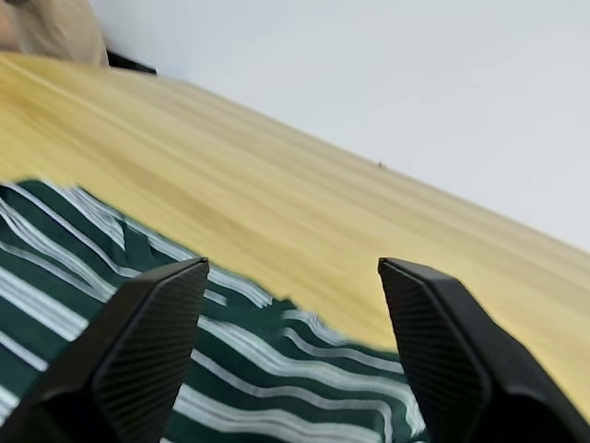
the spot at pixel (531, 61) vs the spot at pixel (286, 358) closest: the spot at pixel (286, 358)
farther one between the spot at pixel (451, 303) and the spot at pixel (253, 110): the spot at pixel (253, 110)
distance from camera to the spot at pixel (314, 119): 64 cm
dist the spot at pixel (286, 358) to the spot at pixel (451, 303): 13 cm
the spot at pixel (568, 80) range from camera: 42 cm
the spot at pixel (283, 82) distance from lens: 64 cm
